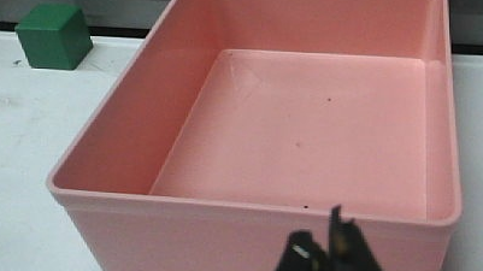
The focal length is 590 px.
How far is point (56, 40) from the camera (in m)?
0.59
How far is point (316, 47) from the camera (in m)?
0.62
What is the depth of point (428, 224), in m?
0.32
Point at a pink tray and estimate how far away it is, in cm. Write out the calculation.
Position in the image: (260, 246)
Endpoints: (94, 115), (457, 142)
Size in pixels = sqrt((457 - 94)^2 + (142 - 115)^2) = 364 px
True size: about 23.8 cm
Depth = focal length * true size / size in pixels = 590 * 23.8 / 364 = 38.6 cm
